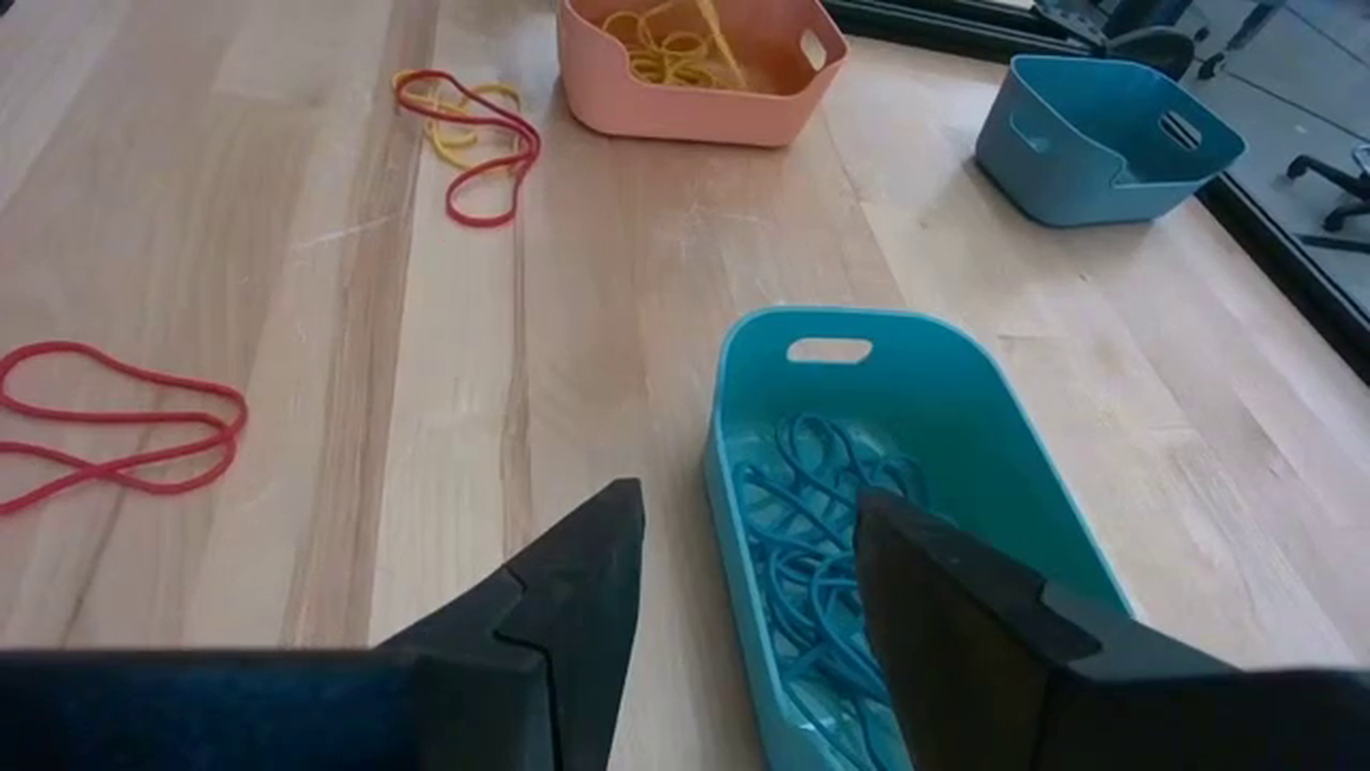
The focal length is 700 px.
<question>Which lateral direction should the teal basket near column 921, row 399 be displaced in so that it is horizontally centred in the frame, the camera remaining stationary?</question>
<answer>Left.</answer>
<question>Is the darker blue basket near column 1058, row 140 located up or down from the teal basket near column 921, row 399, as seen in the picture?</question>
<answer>Up.</answer>
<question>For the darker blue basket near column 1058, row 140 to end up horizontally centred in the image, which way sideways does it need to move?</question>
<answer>Left.</answer>
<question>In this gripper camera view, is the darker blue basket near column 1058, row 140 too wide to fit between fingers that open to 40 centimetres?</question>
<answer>No.</answer>
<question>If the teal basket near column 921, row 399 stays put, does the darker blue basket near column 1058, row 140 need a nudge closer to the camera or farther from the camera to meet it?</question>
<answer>Closer.</answer>
